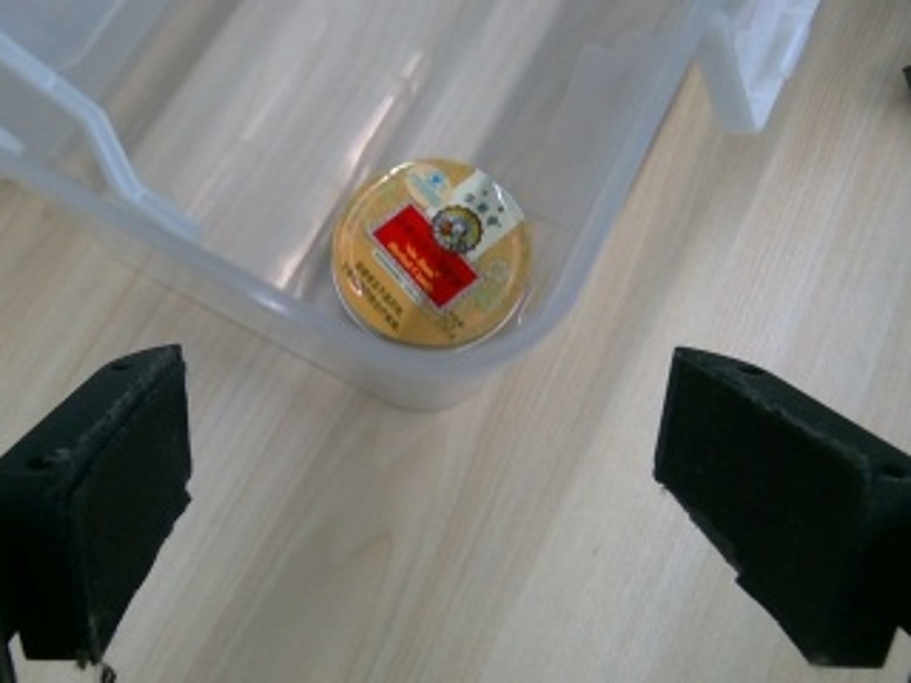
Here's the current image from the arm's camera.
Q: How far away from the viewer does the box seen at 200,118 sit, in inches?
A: I'd say 10.4 inches.
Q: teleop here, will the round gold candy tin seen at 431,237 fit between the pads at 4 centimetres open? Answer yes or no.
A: No.
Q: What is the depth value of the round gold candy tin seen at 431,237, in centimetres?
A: 21.7 centimetres or so.
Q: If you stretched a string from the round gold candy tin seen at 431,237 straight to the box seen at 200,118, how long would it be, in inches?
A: The distance is about 4.8 inches.
